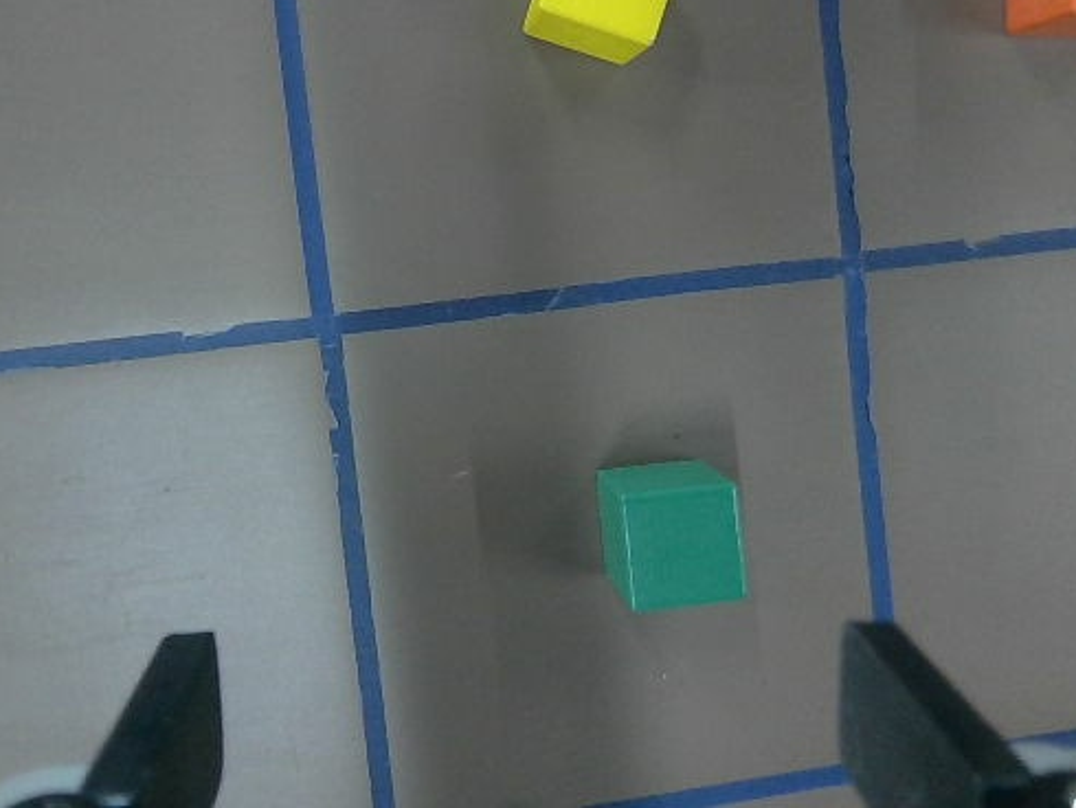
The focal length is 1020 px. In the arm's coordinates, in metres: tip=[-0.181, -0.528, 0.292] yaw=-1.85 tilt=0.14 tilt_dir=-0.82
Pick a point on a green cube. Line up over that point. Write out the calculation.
Green cube: pixel (673, 543)
Going straight down, the gripper lands at: (429, 418)
Error right in the picture ~ 0.096 m
Error up in the picture ~ -0.048 m
Picture right, in the arm's axes = (cos(yaw), sin(yaw)) = (cos(-1.85), sin(-1.85)) = (-0.276, -0.961)
Picture up, in the arm's axes = (-sin(yaw), cos(yaw)) = (0.961, -0.276)
Move = error right * picture right + error up * picture up = 0.096 * (-0.276, -0.961) + (-0.048) * (0.961, -0.276) = (-0.073, -0.079) m
Goal = tip + move = (-0.181, -0.528) + (-0.073, -0.079) = (-0.254, -0.607) m
Distance to move = sqrt((-0.073)**2 + (-0.079)**2) = 0.108 m
Already lined up (within 0.02 m)? 0.108 >= 0.02, so no
